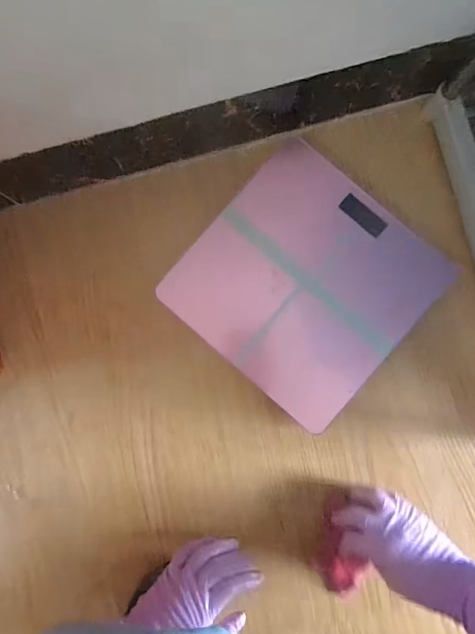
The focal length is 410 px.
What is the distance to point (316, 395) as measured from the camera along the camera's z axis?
0.472 m

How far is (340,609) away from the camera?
1.535 feet

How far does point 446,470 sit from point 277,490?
20.3 cm

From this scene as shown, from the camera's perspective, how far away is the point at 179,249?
49.3 cm

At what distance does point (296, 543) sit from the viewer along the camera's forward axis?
479 mm

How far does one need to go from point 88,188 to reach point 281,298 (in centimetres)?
26.5

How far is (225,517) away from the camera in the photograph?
0.479 meters

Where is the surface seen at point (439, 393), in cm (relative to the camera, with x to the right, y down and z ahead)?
(24.5, 9.3, 49.2)

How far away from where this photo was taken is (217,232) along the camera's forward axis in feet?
1.560

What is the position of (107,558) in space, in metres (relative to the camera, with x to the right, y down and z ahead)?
(-0.153, 0.284, 0.478)

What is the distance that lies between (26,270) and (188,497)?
13.00 inches

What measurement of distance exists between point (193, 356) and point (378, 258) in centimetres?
24.8

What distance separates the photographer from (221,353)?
0.477m

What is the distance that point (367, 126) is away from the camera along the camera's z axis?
51.6cm

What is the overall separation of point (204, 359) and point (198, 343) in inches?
0.83

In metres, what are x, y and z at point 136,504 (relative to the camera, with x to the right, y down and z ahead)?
(-0.120, 0.222, 0.481)

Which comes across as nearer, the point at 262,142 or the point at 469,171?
the point at 469,171

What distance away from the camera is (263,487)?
48.2cm

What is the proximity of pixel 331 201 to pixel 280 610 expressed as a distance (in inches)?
18.90
